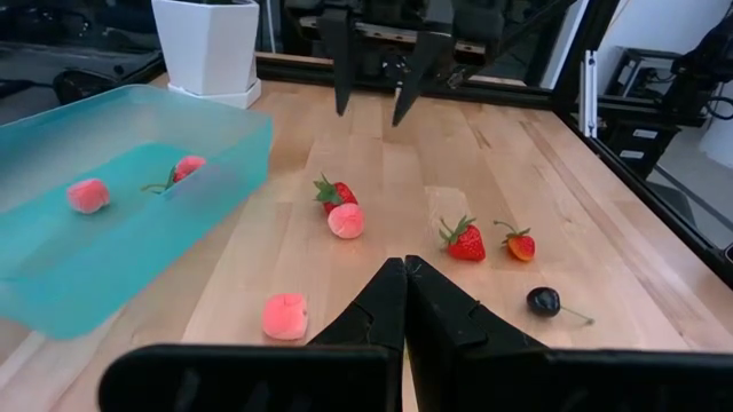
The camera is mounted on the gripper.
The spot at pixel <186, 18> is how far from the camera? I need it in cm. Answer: About 46.3 cm.
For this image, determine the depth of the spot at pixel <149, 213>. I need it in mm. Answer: About 260 mm from the camera.
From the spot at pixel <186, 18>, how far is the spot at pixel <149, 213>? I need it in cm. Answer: 32.7 cm or so.
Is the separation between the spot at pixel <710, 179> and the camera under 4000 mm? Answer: yes
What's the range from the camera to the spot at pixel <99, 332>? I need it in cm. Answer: It's 24.7 cm away.
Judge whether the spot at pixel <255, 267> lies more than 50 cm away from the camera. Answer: no
